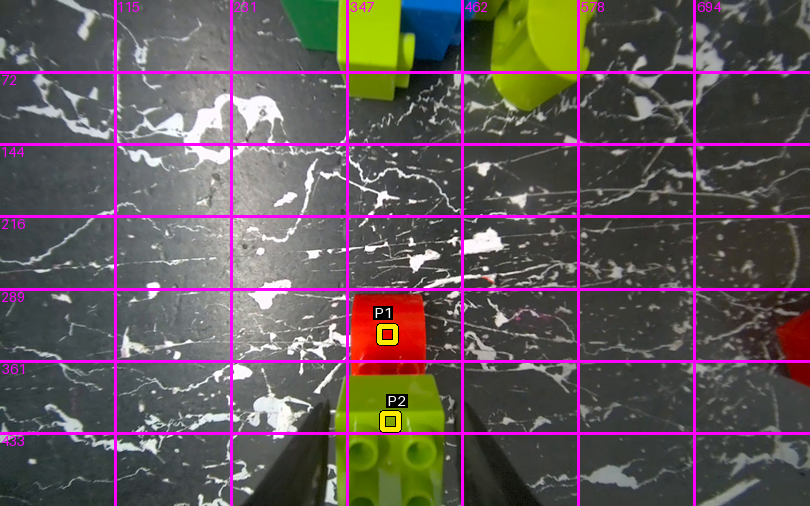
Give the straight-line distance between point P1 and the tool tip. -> Something like 0.028m.
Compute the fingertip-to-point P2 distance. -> 0.018m.
